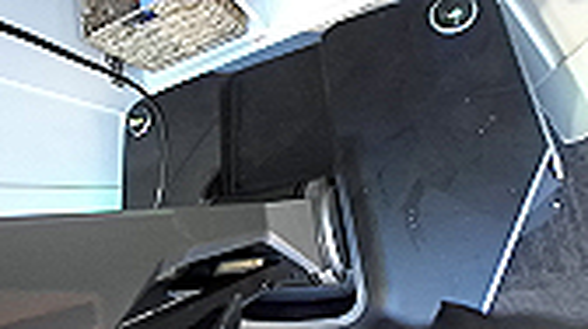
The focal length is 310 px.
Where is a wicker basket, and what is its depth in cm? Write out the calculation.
Pixel: (155, 36)
Edges: (85, 35), (236, 35)
Size in pixels = 236 - 85 = 151 px
Real size ≈ 32.2 cm
Depth = focal length × real size / size in pixels = 310 × 32.2 / 151 = 66.1 cm
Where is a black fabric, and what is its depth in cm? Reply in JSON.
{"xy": [278, 124], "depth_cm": 50.9}
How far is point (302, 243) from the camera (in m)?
0.289
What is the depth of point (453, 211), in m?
0.354
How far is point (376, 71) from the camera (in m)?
0.427
